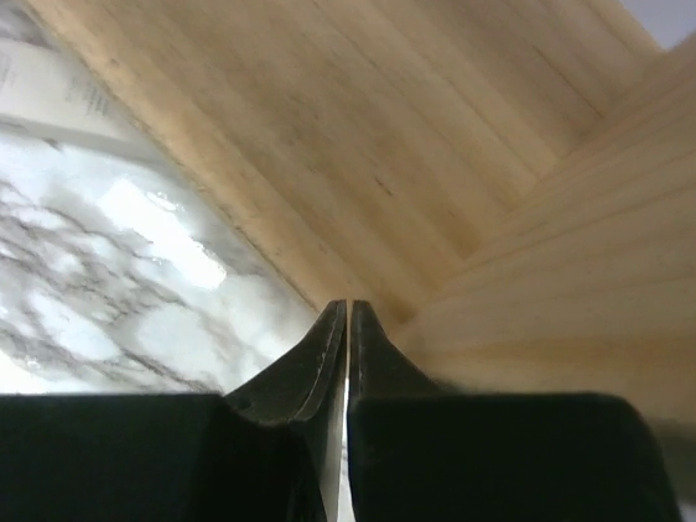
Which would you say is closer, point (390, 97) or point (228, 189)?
point (228, 189)

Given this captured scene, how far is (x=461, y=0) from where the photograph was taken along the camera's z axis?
208mm

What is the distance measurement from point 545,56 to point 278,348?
269 mm

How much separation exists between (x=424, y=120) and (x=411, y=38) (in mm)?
37

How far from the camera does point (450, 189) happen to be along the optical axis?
0.622ft

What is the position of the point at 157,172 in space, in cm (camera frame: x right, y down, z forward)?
(-14.9, -6.9, 38.4)

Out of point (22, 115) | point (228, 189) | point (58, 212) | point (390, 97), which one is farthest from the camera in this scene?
point (58, 212)

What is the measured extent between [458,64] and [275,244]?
111 mm

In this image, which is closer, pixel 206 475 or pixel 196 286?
pixel 206 475

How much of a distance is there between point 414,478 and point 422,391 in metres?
0.050

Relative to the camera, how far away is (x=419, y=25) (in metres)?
0.201

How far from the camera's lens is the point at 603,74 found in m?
0.216

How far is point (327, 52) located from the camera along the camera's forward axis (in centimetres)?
18.8

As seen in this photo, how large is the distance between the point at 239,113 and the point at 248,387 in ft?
0.394

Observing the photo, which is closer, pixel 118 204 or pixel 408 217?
pixel 408 217

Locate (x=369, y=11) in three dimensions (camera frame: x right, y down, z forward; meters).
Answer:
(0.009, -0.103, 0.196)

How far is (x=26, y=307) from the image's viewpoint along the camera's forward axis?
35.5cm

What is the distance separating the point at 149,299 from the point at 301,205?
239 mm

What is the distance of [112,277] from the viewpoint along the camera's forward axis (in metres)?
0.366

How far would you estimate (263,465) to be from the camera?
47 millimetres

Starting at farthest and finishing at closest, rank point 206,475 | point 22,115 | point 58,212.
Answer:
point 58,212
point 22,115
point 206,475

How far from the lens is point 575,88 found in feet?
0.696

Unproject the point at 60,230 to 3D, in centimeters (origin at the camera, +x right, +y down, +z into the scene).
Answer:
(-21.3, -2.3, 36.6)
